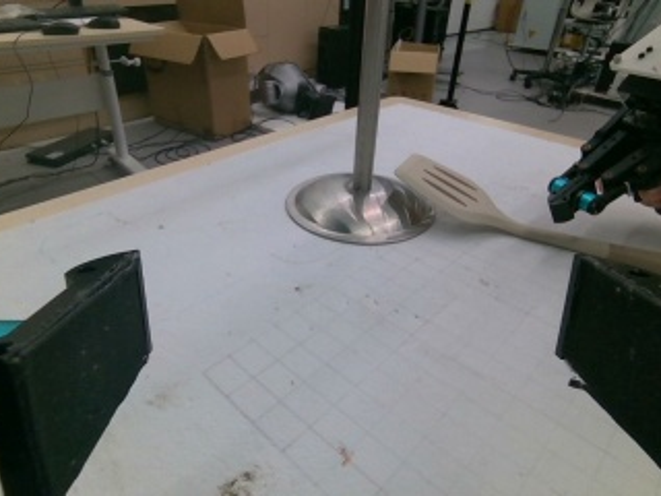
Where along the depth axis is the point at (x=253, y=329), counting from the camera?
The depth is 30.3 centimeters.
How far is the point at (x=441, y=408) from where the picture was taken?
25.8 centimeters or so.
Give me the depth of the point at (x=418, y=364).
It's about 28.5 centimeters away.
Who's closer to the camera, the point at (x=133, y=139) or the point at (x=122, y=27)?
the point at (x=122, y=27)
Quick one: depth of the point at (x=604, y=428)?
The camera is 25.4 centimeters from the point at (x=604, y=428).
I'm wondering how far the point at (x=552, y=125) is from the point at (x=253, y=329).
Just about 296.2 centimeters.
Range to the point at (x=552, y=125)?
Roughly 278.6 centimeters from the viewpoint.
